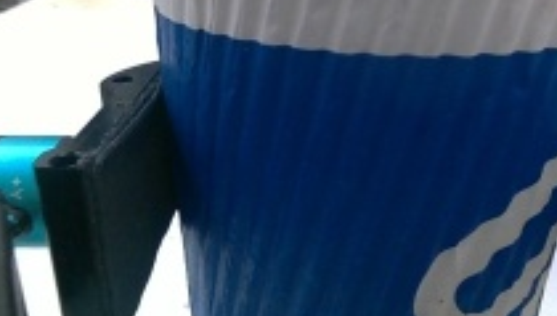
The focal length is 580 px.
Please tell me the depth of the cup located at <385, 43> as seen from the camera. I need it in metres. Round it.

approximately 0.06 m

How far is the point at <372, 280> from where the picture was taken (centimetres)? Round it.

approximately 7 cm

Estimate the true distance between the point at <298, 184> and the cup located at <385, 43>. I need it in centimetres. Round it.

approximately 2 cm

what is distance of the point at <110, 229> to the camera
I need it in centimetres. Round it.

approximately 8 cm

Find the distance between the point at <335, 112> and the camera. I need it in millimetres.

approximately 63 mm

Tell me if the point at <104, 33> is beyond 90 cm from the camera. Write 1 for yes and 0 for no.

0

